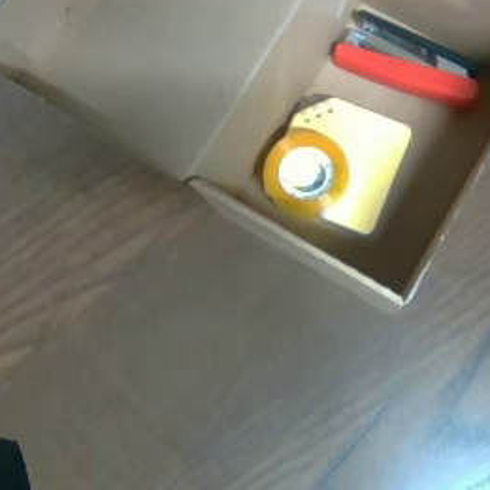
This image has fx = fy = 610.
Would the yellow tape roll at (308, 161) make it through a 0.029 m-wide passage? Yes or no? -> no
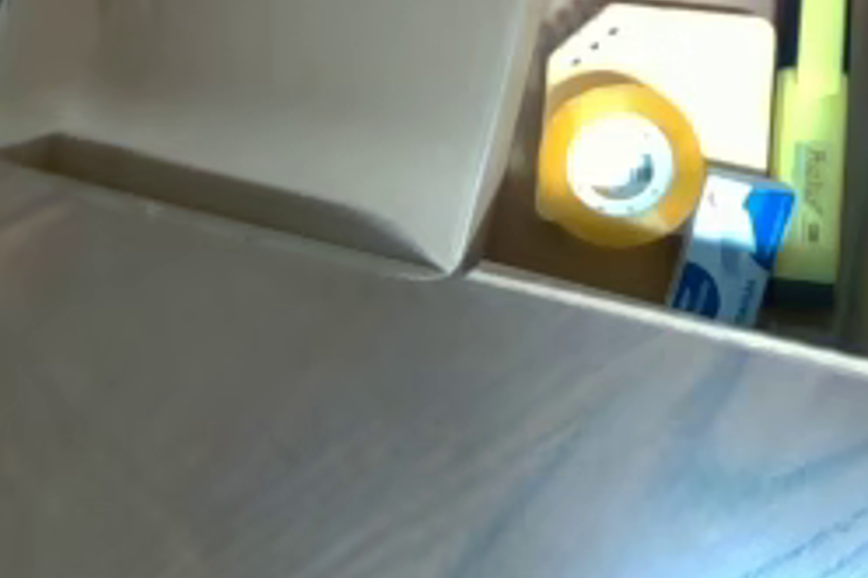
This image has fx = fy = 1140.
Would the tape roll at (617, 148) make it through a 0.039 m-wide passage? Yes or no? -> no
